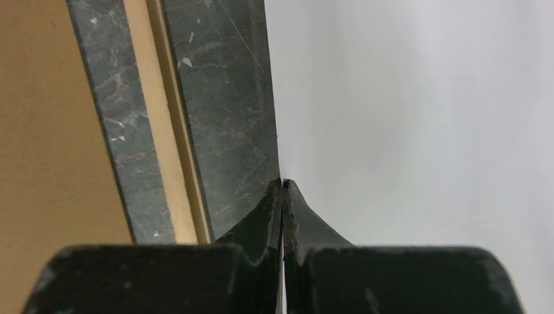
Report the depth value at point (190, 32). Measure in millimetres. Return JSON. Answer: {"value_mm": 233}
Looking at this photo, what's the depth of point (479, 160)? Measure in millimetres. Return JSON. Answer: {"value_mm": 253}
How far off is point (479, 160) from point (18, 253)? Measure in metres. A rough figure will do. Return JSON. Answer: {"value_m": 0.35}
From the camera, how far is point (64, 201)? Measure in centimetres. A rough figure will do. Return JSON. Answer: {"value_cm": 24}
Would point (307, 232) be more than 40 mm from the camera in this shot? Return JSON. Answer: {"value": true}
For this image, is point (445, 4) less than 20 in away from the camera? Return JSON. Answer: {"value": true}
